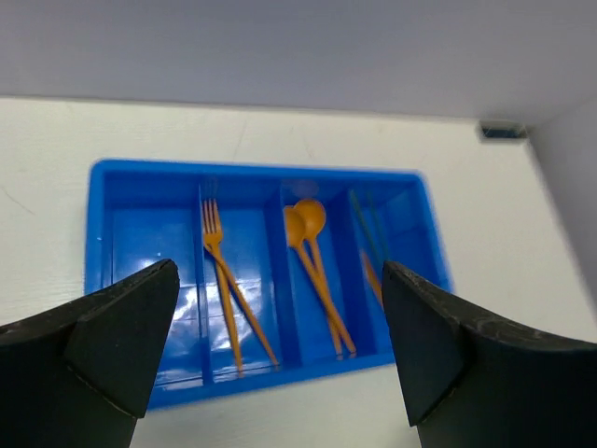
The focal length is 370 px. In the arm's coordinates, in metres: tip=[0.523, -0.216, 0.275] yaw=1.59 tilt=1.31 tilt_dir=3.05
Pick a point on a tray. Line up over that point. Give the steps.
Tray: pixel (150, 243)
Going straight down, the gripper lands at: (190, 334)
Gap right in the picture ≈ -0.049 m
Gap up in the picture ≈ 0.087 m
Picture right, in the arm's axes = (cos(yaw), sin(yaw)) = (cos(1.59), sin(1.59)) = (-0.019, 1.000)
Picture up, in the arm's axes = (-sin(yaw), cos(yaw)) = (-1.000, -0.019)
Move = gap right * picture right + gap up * picture up = -0.049 * (-0.019, 1.000) + 0.087 * (-1.000, -0.019) = (-0.086, -0.051) m
New position = tip + move = (0.523, -0.216) + (-0.086, -0.051) = (0.437, -0.267) m
Length of the move = sqrt((-0.086)^2 + (-0.051)^2) = 0.100 m
Lined up already (within 0.02 m)? 0.100 >= 0.02, so no
